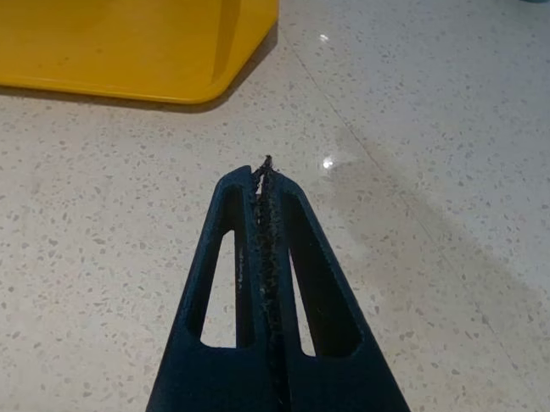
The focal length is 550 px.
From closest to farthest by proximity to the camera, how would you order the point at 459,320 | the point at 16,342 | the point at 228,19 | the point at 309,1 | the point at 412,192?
the point at 16,342, the point at 459,320, the point at 412,192, the point at 228,19, the point at 309,1

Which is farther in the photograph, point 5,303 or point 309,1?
point 309,1

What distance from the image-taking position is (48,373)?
0.804ft

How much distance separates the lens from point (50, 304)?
262 mm

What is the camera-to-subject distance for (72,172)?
30.5cm

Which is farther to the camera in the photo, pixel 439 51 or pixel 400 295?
pixel 439 51

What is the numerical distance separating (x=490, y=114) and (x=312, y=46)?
0.125 metres

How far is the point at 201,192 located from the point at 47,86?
0.118m

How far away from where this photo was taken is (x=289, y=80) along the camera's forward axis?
1.215 feet

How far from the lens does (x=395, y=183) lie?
338 mm

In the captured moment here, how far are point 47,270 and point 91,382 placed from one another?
6.4cm

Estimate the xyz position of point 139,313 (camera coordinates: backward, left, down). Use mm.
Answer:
(-269, 69, 54)

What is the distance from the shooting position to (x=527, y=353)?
0.293 meters

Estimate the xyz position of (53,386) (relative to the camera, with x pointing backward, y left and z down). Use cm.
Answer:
(-24.3, 10.3, 8.4)

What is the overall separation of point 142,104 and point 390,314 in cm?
19.3

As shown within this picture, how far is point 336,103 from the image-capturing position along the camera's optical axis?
1.197 ft

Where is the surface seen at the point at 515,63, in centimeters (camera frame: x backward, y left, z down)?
(-41.1, -16.7, -10.1)

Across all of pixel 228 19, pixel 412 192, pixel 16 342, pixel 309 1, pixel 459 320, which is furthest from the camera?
pixel 309 1

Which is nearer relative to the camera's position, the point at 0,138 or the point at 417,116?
the point at 0,138

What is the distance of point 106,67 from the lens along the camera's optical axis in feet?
1.147

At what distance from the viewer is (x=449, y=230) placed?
1.068ft

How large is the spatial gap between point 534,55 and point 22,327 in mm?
386

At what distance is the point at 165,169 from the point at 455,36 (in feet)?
0.789
